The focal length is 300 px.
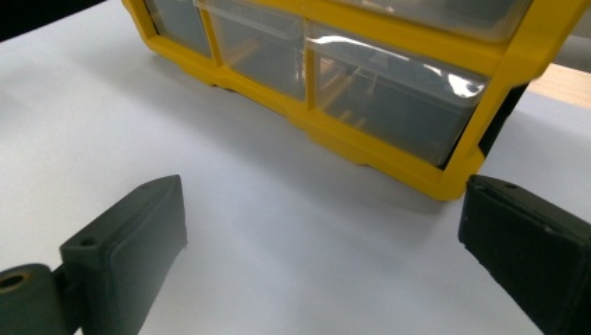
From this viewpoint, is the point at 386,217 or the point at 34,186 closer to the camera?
the point at 386,217

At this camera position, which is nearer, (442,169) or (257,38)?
(442,169)

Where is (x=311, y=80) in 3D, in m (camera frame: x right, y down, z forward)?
(0.013, -0.069, 0.242)

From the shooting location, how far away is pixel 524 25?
0.417 ft

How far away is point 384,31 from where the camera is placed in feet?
0.549

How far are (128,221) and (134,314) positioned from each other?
0.82 inches

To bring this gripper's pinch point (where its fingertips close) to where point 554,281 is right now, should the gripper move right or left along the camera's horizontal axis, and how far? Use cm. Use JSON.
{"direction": "right", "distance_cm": 4.8}

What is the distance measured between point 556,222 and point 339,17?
156 mm

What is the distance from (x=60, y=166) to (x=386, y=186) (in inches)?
11.42

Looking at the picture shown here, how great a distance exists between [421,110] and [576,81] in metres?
0.261

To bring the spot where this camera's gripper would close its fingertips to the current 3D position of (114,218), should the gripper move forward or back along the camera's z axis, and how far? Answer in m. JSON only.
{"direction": "back", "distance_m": 0.044}

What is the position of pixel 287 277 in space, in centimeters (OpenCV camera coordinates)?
(-0.5, 7.3, 20.1)

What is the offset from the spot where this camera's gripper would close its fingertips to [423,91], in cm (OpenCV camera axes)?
(6.4, -5.0, 6.0)

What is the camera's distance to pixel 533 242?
0.069 m

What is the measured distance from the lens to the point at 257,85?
0.968ft

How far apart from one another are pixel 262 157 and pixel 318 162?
49 millimetres

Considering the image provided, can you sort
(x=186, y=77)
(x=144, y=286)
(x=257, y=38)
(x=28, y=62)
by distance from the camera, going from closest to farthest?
(x=144, y=286) → (x=257, y=38) → (x=186, y=77) → (x=28, y=62)

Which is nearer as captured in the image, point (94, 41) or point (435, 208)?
point (435, 208)

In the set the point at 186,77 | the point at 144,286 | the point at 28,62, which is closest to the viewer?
the point at 144,286

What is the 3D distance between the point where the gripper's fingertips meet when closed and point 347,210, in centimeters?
12.4

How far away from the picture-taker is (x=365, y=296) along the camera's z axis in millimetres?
190

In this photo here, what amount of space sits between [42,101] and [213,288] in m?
0.313

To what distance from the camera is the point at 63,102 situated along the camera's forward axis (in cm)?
33.7

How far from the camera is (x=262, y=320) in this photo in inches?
7.29

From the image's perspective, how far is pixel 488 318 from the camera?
0.580 ft

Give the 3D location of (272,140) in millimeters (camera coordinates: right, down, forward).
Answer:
(-21, -25, 280)

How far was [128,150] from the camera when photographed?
0.932 feet
